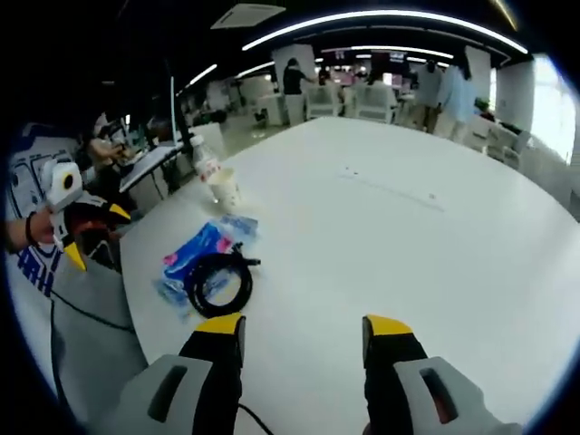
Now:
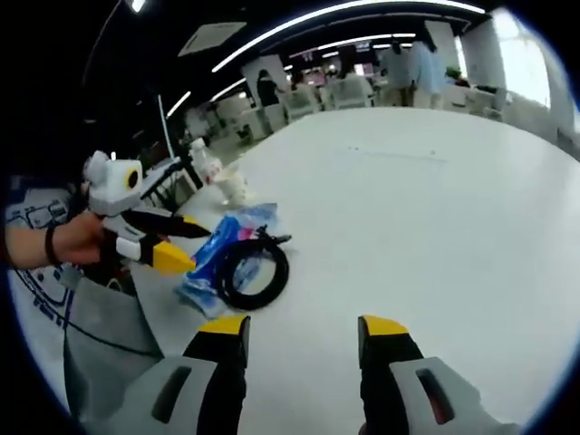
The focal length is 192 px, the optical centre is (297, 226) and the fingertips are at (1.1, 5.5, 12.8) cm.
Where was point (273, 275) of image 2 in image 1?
[237, 291]
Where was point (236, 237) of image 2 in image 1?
[214, 247]
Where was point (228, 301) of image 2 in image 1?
[196, 306]
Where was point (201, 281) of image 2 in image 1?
[176, 282]
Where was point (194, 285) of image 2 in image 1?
[170, 285]
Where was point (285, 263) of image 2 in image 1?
[250, 283]
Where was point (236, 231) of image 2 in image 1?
[216, 241]
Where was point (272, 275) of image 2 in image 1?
[236, 291]
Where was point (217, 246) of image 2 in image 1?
[196, 251]
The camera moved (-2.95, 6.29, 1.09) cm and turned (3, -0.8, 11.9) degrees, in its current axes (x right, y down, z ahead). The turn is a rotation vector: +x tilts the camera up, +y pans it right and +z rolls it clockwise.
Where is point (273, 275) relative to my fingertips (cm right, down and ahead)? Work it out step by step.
In image 1: (237, 291)
Lens distortion: too large to triangulate
Depth by eye ~ 23.8 cm
Right of the camera ~ -3.1 cm
Down from the camera ~ 6.3 cm
From the fingertips = (right, down, depth) - fingertips = (-3.1, 6.3, 23.8) - (1.1, 5.5, 12.8) = (-4.2, 0.8, 11.0) cm
Would closing now pinch that exact spot? no
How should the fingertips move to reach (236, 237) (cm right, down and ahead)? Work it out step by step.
In image 1: (214, 247)
Lens distortion: small
With the camera's turn undone = (214, 247) rotated by (-3, 0.8, -11.9) degrees = (224, 274)
Parallax in y = 274 - 237 = 37 px
Pixels from centre = 274 - 226 = 48 px
Depth = (focal length * move down - pixels from centre * move ahead) / parallax = (192 * 6.29 - 48 * 1.09) / 37 = (1207.68 - 52.32) / 37 = 1155.36 / 37 = 31.2 cm
Right of the camera ~ -10.4 cm
Down from the camera ~ 1.9 cm
From the fingertips = (right, down, depth) - fingertips = (-10.4, 1.9, 31.2) - (1.1, 5.5, 12.8) = (-11.5, -3.6, 18.4) cm
Would closing now pinch that exact spot? no
